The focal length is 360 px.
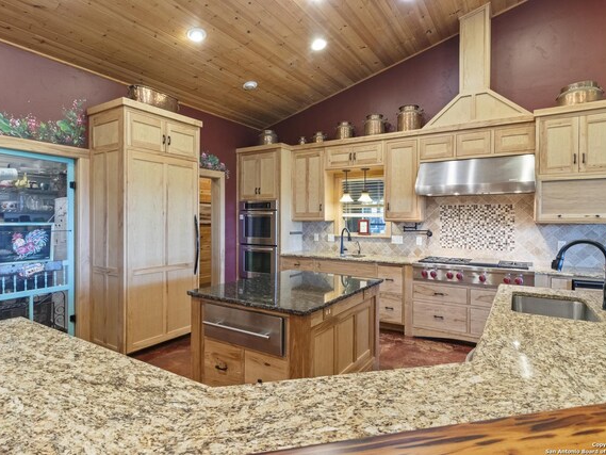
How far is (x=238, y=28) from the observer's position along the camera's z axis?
11.5 ft

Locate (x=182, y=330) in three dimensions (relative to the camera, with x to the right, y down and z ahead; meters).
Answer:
(-1.35, 1.16, 3.98)

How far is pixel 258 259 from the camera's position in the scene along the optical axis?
530 centimetres

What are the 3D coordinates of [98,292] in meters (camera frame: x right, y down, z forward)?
(-2.10, 0.67, 3.62)

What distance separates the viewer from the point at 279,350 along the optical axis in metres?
2.04

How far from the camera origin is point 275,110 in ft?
17.8

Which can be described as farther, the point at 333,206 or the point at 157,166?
the point at 333,206

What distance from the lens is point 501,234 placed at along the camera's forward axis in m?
4.23

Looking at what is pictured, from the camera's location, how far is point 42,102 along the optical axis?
328cm

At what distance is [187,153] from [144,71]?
3.20ft

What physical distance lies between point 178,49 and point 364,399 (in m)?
3.82

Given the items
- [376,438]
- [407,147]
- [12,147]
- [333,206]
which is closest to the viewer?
[376,438]

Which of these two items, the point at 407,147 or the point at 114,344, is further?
the point at 407,147

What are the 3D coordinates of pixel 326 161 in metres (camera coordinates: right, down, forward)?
(0.32, -0.92, 4.97)

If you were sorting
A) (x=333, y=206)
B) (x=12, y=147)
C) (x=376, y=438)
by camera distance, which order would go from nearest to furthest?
(x=376, y=438)
(x=12, y=147)
(x=333, y=206)

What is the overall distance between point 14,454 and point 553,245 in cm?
467

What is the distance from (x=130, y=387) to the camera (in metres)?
0.94

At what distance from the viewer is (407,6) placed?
12.1 feet

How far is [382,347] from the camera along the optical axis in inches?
150

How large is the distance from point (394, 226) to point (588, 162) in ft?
6.93

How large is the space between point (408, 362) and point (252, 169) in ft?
11.0

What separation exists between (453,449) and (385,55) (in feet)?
15.7

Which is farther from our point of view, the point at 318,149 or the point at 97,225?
the point at 318,149
